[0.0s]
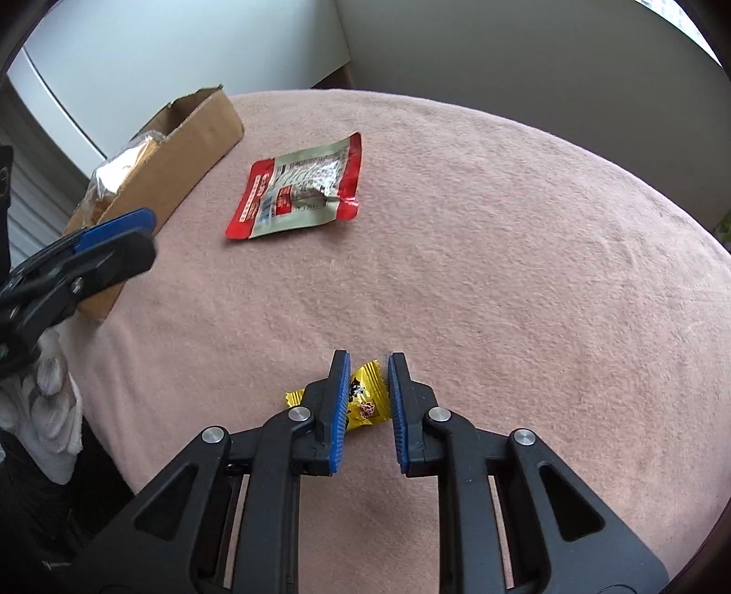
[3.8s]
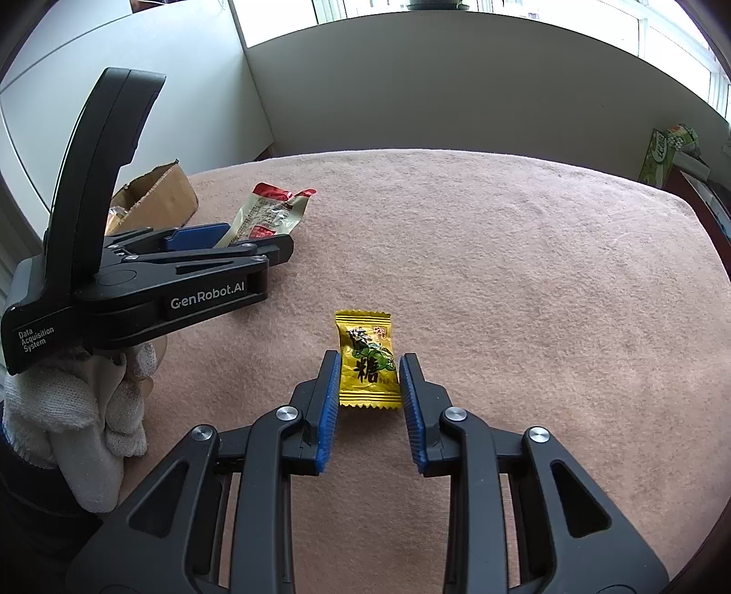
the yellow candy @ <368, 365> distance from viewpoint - 12 centimeters
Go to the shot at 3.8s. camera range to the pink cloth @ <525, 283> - 15 centimeters
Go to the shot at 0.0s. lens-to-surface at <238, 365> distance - 14 centimeters
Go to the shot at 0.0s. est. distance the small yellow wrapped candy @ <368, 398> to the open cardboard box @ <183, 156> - 25 centimeters
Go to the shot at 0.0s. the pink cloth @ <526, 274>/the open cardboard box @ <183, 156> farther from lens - the open cardboard box
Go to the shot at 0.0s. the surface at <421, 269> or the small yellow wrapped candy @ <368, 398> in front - the small yellow wrapped candy @ <368, 398>
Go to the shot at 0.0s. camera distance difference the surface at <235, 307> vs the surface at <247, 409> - 3 centimeters
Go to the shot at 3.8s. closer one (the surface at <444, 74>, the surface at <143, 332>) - the surface at <143, 332>
